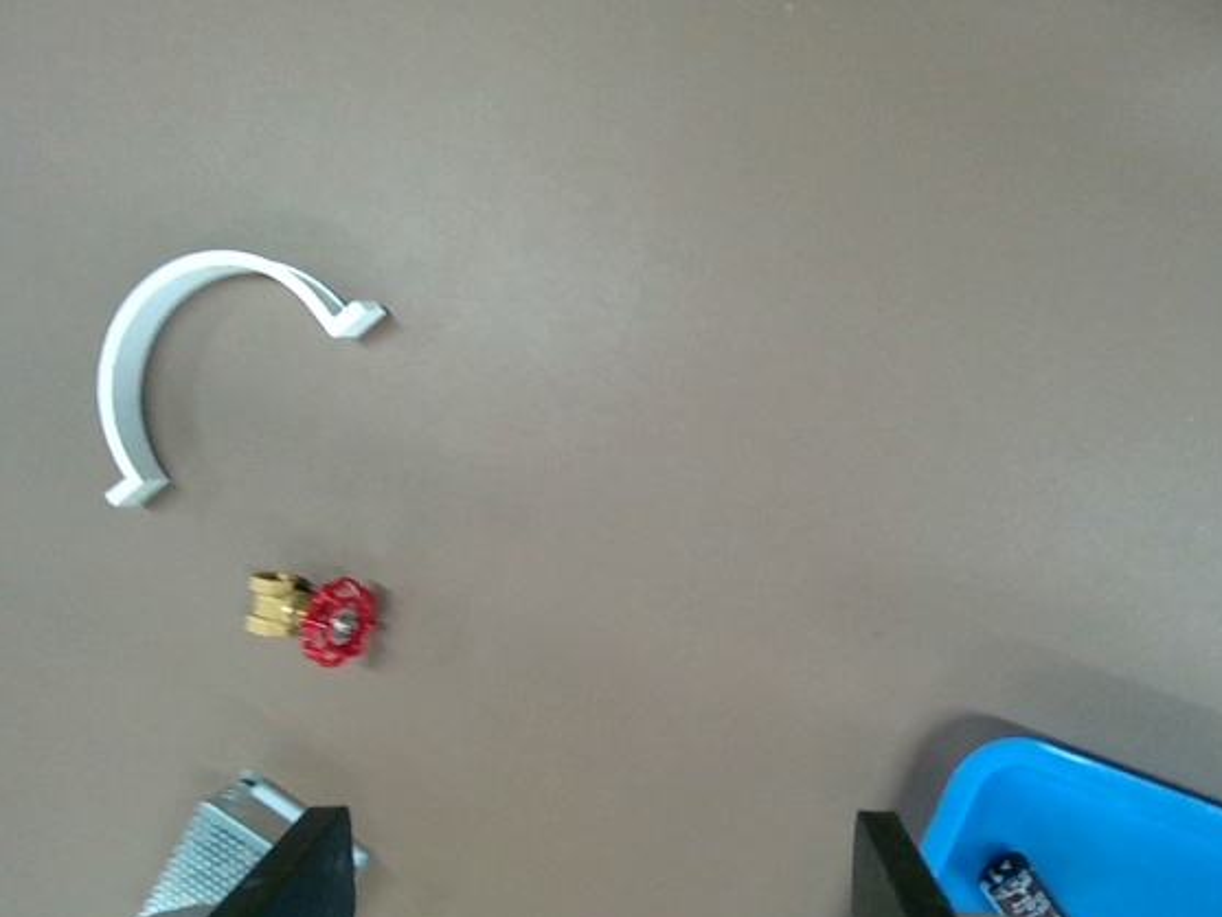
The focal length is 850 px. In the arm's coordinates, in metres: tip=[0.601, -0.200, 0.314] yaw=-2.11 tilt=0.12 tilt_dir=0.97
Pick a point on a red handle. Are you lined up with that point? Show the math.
Red handle: pixel (312, 617)
Spot straight below the gripper: (705, 599)
Error right in the image: about -0.212 m
Error up in the image: about -0.004 m
Image right, in the arm's axes = (cos(yaw), sin(yaw)) = (cos(-2.11), sin(-2.11)) = (-0.513, -0.858)
Image up, in the arm's axes = (-sin(yaw), cos(yaw)) = (0.858, -0.513)
Move = error right * image right + error up * image up = -0.212 * (-0.513, -0.858) + (-0.004) * (0.858, -0.513) = (0.105, 0.184) m
Goal = tip + move = (0.601, -0.200) + (0.105, 0.184) = (0.706, -0.016) m
Length of the move = sqrt(0.105^2 + 0.184^2) = 0.212 m
Lined up (within 0.02 m)? 0.212 >= 0.02, so no
